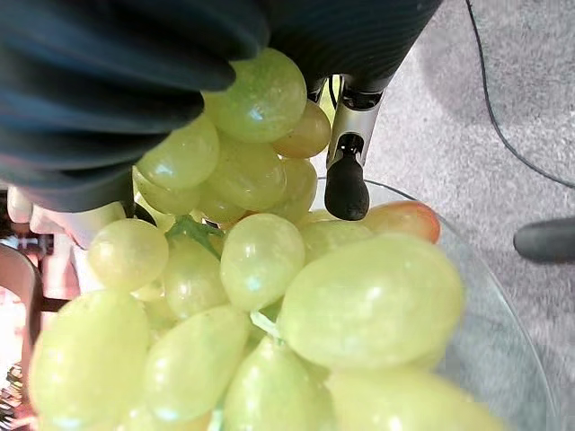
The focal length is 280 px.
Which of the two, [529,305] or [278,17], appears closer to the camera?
[278,17]

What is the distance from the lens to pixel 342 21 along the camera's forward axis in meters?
0.068

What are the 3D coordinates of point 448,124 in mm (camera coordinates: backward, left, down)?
(-646, -397, -239)

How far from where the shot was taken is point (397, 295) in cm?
6.4

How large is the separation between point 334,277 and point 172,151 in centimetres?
5.4

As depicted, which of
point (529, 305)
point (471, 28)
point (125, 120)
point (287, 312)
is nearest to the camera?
point (125, 120)

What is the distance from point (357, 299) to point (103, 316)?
2.53 inches

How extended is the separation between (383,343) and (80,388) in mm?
69

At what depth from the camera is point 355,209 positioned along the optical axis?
11.4 cm

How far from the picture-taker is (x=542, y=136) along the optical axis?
541 millimetres

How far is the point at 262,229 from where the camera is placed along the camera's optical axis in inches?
3.16

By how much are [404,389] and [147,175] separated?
0.089 metres

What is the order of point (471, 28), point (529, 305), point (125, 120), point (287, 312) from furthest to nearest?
point (471, 28), point (529, 305), point (287, 312), point (125, 120)

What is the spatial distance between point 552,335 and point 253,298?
0.671m

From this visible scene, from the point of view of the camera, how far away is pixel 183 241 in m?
0.095

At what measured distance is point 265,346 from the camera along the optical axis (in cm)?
7.3

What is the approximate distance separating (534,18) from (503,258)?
492 millimetres

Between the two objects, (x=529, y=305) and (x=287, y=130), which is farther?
(x=529, y=305)

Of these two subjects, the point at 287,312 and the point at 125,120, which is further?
the point at 287,312

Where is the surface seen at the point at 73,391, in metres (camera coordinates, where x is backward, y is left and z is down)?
(-0.064, 0.045, 0.036)

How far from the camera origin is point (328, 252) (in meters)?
0.085

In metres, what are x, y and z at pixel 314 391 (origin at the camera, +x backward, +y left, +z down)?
(-0.070, -0.010, 0.039)

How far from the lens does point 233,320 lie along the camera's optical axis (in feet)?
0.256
